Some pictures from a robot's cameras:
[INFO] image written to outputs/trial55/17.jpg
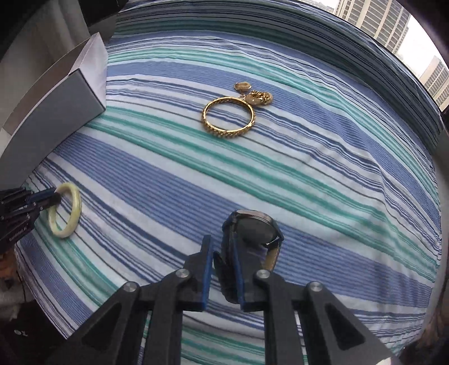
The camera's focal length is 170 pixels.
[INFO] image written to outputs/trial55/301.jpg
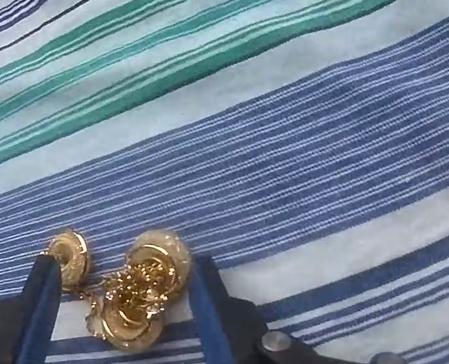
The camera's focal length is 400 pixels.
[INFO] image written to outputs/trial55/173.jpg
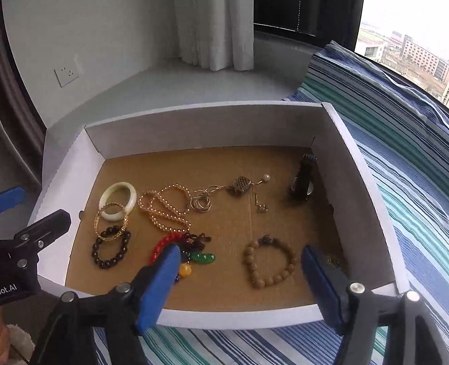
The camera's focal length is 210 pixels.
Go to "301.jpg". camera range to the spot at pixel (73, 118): 14.6 cm.
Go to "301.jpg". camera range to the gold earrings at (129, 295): 12.0 cm.
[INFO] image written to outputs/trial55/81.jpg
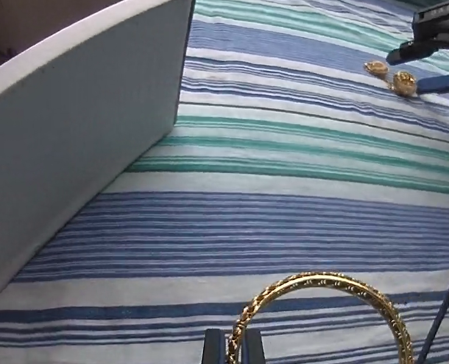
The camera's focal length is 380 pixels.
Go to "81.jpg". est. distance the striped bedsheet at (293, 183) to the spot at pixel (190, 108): 8.9 cm.
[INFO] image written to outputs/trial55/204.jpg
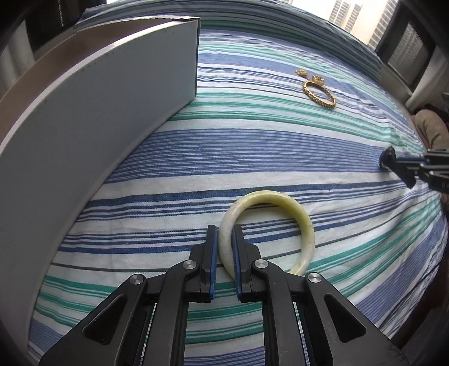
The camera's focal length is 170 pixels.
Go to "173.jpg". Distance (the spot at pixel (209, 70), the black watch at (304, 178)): 58.2 cm.
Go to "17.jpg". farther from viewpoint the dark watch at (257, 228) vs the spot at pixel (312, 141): The spot at pixel (312, 141).
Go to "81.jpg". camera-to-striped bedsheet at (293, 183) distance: 23.6 cm.
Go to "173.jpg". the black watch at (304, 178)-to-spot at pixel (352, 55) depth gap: 13.3 cm.
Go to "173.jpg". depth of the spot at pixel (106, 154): 40.6 cm.
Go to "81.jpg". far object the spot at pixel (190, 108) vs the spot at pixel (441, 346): The spot at pixel (190, 108).
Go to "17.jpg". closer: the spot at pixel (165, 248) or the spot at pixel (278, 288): The spot at pixel (278, 288).
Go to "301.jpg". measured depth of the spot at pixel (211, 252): 12.6 cm.
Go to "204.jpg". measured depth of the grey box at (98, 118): 9.1 cm.
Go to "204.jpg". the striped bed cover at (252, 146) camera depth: 16.5 cm.
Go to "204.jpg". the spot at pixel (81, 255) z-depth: 10.1 cm.
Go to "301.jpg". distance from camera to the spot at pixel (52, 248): 13.3 cm.
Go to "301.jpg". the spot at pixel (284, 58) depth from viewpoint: 13.1 cm.
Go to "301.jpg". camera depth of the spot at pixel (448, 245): 10.8 cm.
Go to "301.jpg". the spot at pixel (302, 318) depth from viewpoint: 11.5 cm.
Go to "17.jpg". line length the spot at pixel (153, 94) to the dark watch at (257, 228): 24.5 cm.
